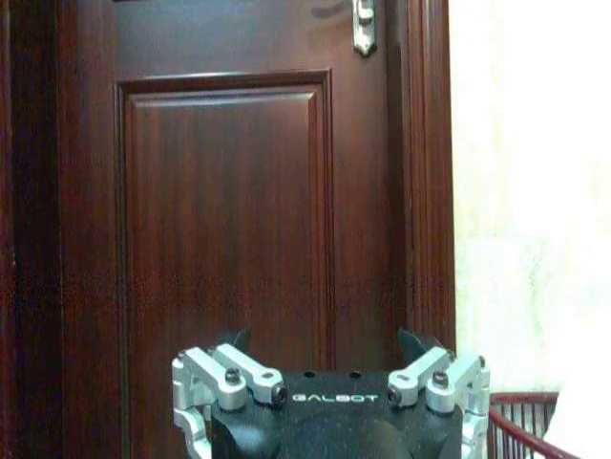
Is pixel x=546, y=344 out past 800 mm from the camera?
No

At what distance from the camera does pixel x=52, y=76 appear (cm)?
I'd estimate 61.7 cm.

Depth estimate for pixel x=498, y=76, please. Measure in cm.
Approximately 53.4 cm.

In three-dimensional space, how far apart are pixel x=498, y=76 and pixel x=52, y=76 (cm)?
85.3 cm

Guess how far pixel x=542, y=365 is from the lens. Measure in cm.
Maybe 52.3 cm.

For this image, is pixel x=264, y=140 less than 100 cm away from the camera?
Yes

